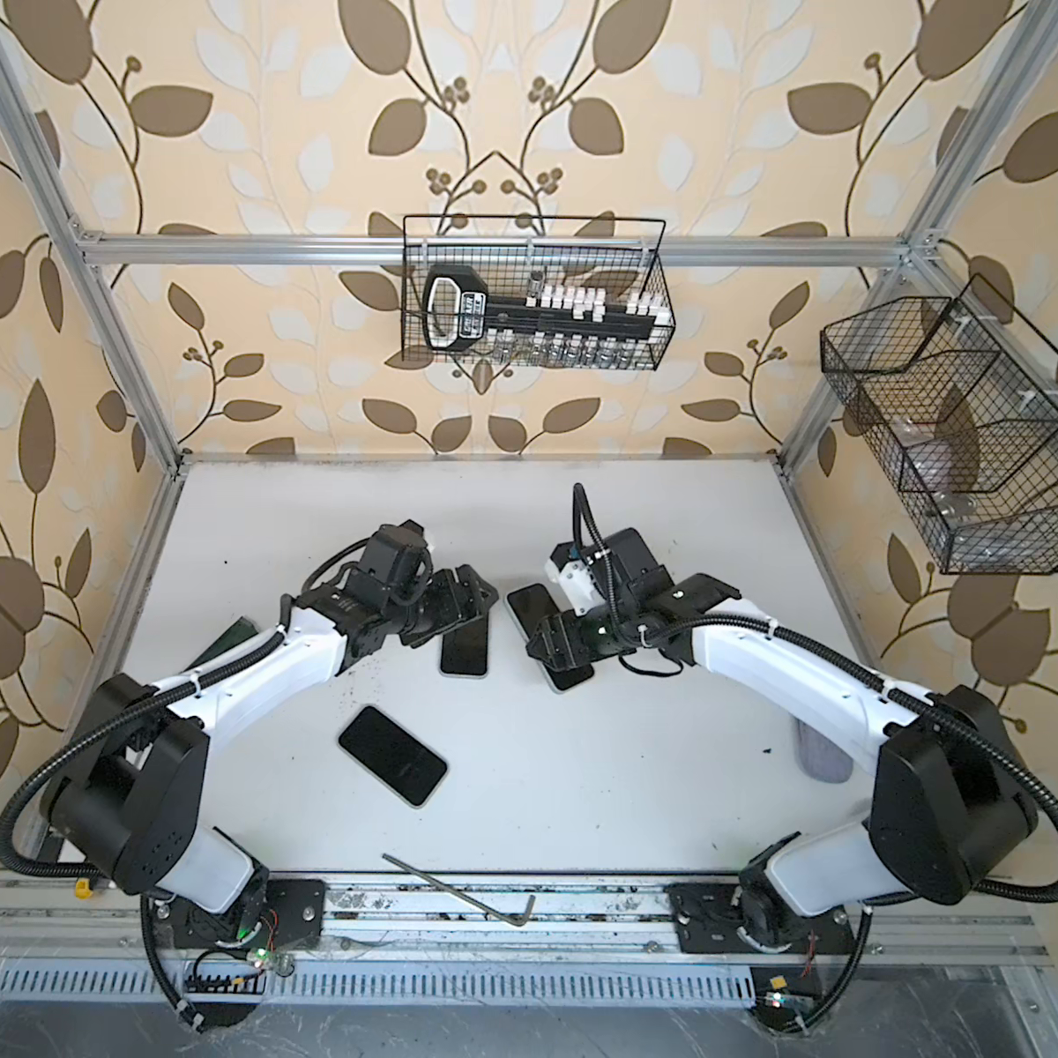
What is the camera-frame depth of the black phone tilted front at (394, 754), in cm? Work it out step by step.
Physical size ≈ 14.3 cm
Opposite edges: (352, 720), (435, 787)
Size in pixels = √((435 - 352)² + (787 - 720)²) = 107 px
Focal length ≈ 650 px
Depth = focal length · physical size / size in pixels = 650 · 14.3 / 107 = 86.9 cm
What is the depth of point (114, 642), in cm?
104.0
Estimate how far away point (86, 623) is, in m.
0.987
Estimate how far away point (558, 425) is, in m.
1.207
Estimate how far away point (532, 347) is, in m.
0.884
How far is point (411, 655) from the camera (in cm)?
97.3
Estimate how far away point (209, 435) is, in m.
1.230
